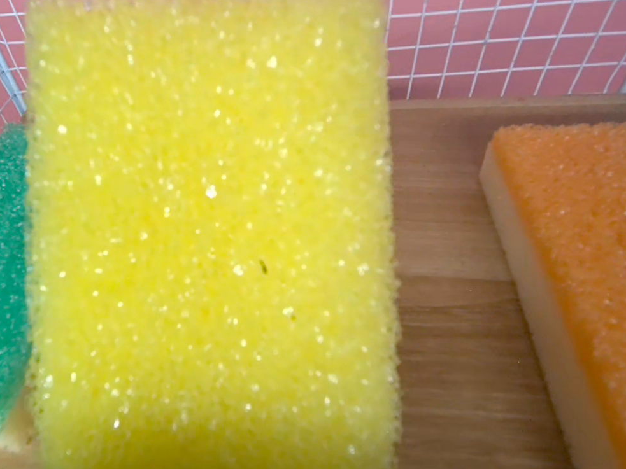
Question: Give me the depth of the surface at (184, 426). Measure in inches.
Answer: 2.6 in

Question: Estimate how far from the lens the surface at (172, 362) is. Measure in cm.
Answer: 6.5 cm

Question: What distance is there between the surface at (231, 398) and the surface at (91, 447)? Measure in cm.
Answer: 2.4 cm

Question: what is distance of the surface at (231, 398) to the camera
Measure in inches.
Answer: 2.6 in

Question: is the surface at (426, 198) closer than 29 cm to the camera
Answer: yes

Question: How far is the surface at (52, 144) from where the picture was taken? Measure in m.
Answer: 0.063 m

